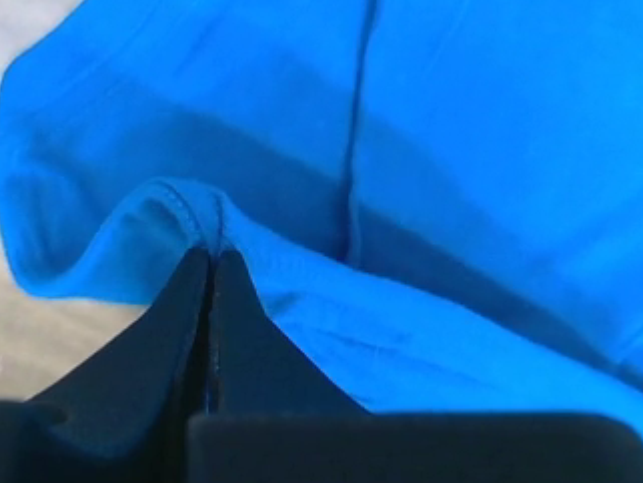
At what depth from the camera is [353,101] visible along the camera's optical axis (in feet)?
0.667

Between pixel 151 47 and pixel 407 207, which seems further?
pixel 407 207

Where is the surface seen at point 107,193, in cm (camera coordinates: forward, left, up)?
(20.7, 5.8, 1.3)

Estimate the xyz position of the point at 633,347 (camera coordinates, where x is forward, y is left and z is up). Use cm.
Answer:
(23.8, -9.0, -3.0)

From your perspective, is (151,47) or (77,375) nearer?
(77,375)

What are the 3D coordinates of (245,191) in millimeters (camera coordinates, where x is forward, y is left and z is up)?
(211, 21, 14)

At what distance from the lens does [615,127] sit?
0.695 ft

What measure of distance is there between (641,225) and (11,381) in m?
0.190

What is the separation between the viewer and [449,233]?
0.725 feet

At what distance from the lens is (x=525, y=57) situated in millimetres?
201

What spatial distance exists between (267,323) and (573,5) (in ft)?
0.441

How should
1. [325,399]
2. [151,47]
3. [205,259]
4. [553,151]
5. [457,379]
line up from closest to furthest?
1. [325,399]
2. [205,259]
3. [151,47]
4. [553,151]
5. [457,379]

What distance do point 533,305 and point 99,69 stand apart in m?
0.137

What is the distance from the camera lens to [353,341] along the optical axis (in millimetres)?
223

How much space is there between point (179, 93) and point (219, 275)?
0.281 feet

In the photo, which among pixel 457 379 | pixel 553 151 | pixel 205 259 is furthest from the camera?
pixel 457 379

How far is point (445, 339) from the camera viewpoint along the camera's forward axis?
0.222 m

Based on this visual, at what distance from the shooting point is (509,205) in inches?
8.64

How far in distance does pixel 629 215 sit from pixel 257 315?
0.485 ft

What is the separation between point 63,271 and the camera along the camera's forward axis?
0.202 meters

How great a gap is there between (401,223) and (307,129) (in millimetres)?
38

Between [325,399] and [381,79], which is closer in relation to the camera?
[325,399]

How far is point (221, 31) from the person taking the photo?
19.1 centimetres
